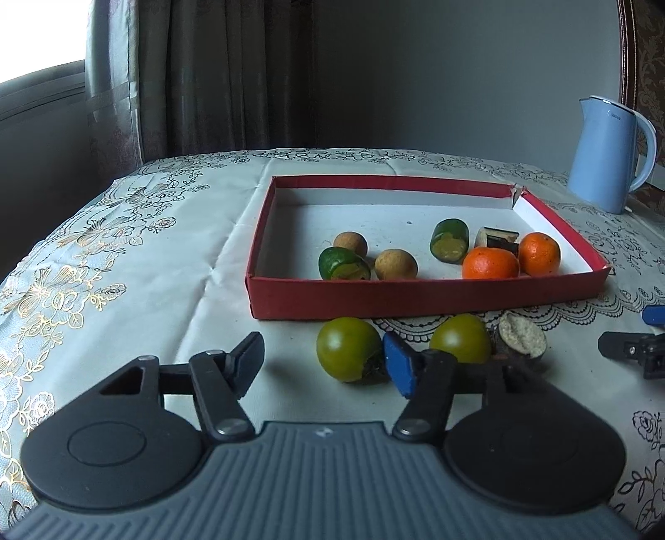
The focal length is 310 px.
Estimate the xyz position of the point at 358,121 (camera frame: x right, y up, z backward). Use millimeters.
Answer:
(137, 567, -1137)

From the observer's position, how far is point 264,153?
1.784 feet

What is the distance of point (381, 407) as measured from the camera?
0.138 meters

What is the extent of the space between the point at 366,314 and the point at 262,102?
863 millimetres

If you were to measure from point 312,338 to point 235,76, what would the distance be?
0.805 meters

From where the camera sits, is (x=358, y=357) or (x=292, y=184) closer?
(x=358, y=357)

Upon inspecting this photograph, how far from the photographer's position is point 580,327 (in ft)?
0.579

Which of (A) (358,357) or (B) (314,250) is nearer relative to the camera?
(A) (358,357)

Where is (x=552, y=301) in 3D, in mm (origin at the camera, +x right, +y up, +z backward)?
(180, -30, -195)

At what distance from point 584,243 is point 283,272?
0.946ft

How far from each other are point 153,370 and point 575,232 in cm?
35.6

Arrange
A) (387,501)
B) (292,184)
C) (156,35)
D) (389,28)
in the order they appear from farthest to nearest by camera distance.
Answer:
(389,28) > (156,35) > (292,184) > (387,501)

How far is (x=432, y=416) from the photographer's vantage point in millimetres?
63

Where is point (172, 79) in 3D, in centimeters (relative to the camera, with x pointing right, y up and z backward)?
(-33.8, 41.0, -53.9)

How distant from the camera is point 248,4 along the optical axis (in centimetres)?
62.4

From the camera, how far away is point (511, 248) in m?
0.217

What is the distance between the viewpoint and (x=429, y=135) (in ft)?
3.452

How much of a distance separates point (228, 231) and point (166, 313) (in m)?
0.117

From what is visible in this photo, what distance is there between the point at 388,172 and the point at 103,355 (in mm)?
423

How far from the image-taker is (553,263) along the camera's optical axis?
0.688ft

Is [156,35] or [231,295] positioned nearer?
[231,295]

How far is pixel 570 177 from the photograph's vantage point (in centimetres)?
48.4

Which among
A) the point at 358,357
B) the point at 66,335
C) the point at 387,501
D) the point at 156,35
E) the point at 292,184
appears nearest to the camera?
the point at 387,501
